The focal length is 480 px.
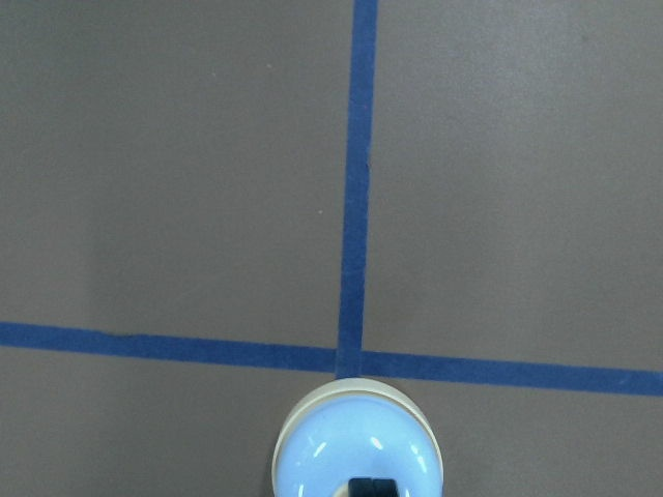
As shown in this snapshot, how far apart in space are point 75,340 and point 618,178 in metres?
0.232

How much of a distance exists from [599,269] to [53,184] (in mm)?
227

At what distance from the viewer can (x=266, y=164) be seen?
198mm

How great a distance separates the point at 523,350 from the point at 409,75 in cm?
12.1

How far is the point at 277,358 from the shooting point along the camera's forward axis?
19.4 centimetres

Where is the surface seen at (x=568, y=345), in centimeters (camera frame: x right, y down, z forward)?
(9.5, 3.9, 19.1)

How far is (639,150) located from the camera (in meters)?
0.193

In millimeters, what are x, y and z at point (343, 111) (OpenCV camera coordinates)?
(5, -56, 198)

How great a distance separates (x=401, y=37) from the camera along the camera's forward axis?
198mm

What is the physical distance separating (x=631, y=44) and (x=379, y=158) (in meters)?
0.114

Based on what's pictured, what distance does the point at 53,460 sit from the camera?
0.196 metres

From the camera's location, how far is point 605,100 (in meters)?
0.195

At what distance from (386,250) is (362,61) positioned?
7.9 centimetres

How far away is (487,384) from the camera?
19.1cm

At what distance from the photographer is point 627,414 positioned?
19.0 centimetres

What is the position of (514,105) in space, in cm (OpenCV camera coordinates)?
(7.5, -5.8, 19.6)

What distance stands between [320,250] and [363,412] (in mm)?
65

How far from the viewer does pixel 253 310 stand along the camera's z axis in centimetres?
19.5
